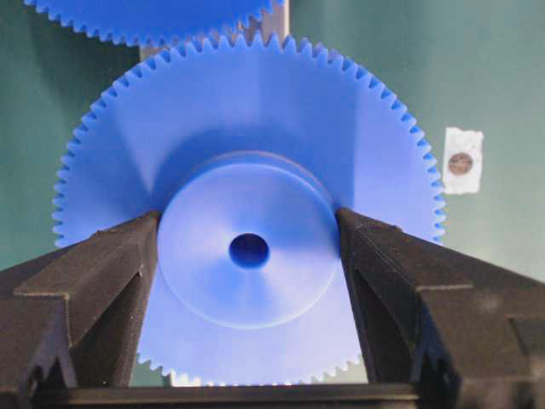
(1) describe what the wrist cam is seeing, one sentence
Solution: Two dark gripper fingers are positioned on either side of the raised round hub of a blue toothed gear, with part of another blue gear at the top and a green surface behind.
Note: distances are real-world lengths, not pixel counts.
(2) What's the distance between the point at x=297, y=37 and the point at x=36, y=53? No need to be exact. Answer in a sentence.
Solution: It comes to 12cm.
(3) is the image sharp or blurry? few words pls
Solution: Somewhat soft, slightly blurry
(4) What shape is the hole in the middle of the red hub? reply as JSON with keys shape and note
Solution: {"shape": "round", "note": "the hub is blue, not red"}
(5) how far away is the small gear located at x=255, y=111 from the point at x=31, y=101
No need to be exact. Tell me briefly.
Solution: Roughly 13cm in a straight line.
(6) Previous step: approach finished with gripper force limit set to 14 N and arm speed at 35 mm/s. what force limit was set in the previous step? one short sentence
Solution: The gripper force limit was set to 14 N.
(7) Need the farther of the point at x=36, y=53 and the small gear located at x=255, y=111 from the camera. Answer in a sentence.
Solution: That's the point at x=36, y=53.
